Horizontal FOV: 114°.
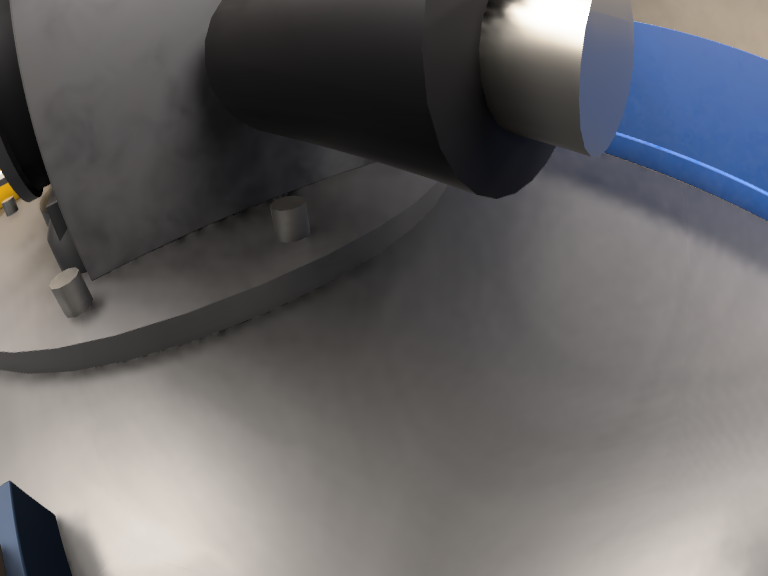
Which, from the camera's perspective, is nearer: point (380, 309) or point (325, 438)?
point (325, 438)

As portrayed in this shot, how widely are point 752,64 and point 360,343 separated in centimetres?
99.0

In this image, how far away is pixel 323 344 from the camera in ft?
0.987

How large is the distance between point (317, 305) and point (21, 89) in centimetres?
46.1

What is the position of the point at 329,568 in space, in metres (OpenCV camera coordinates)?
(-0.029, 0.147, 0.165)

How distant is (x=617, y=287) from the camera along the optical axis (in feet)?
1.127

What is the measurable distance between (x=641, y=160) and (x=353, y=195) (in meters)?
0.633

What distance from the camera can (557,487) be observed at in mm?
194

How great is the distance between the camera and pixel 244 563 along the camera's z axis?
6.45 inches

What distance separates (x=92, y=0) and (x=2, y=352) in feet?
1.140

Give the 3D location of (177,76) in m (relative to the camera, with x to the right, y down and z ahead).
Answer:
(-0.208, -0.213, 0.311)

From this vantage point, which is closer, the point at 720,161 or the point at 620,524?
the point at 620,524

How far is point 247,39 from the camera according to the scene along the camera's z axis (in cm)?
22.0

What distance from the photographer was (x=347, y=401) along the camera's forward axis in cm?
25.6

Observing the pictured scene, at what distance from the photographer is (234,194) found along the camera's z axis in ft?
1.382

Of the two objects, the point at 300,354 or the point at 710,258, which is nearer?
the point at 300,354

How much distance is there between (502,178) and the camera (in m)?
0.214

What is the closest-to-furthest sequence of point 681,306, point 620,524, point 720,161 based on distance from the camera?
1. point 620,524
2. point 681,306
3. point 720,161

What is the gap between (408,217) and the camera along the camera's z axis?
0.432 m

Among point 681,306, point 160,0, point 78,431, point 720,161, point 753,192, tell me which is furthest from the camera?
point 720,161

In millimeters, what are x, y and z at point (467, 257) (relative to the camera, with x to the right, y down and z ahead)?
(86, -32, 393)

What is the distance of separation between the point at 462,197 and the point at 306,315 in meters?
0.294

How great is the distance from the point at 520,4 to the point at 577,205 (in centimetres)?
42.4
